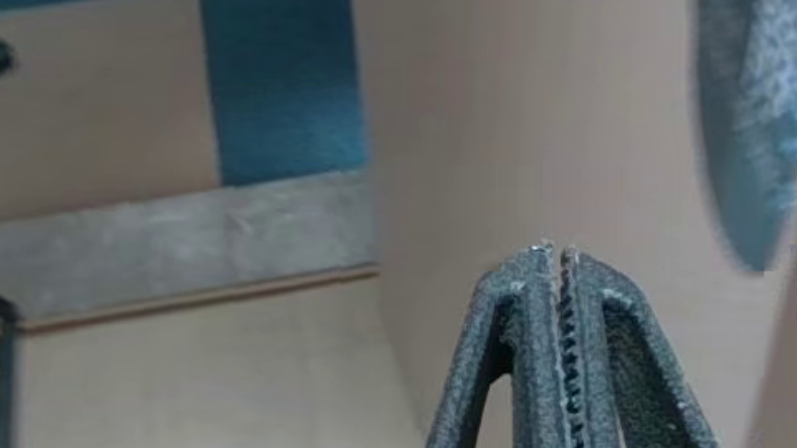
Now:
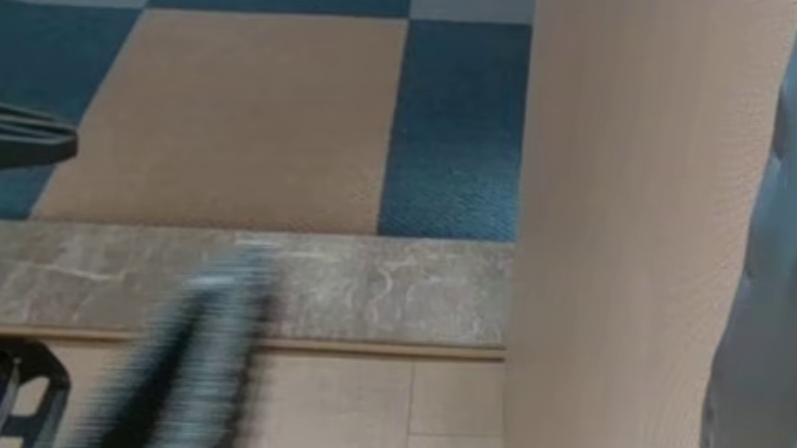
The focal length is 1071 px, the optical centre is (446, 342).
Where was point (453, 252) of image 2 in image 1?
[300, 189]
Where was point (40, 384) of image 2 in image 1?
out of view
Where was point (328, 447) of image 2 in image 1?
[229, 386]
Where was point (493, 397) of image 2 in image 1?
[372, 308]
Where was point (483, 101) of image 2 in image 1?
[291, 47]
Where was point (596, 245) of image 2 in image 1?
[472, 84]
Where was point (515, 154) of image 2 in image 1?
[334, 90]
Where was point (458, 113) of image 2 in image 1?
[270, 62]
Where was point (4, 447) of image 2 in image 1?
out of view
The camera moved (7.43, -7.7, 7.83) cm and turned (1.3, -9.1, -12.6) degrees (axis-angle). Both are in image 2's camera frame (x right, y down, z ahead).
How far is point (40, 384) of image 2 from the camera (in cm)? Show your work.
Match in image 1: out of view, so can't triangulate
Depth by eye ~ 66.4 cm
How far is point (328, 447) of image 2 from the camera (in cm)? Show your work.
Match in image 1: (229, 386)
Lens distortion: small
With the camera's turn undone = (229, 386) rotated by (-1.3, 9.1, 12.6) degrees = (394, 380)
Shift in y = 380 - 447 = -67 px
Pixels from centre = 380 - 342 = 38 px
Depth = (focal length * move down - pixels from centre * move ahead) / shift = (1071 * (-7.7) - 38 * 7.83) / (-67) = (-8246.7 - 297.54) / (-67) = -8544.24 / (-67) = 127.5 cm
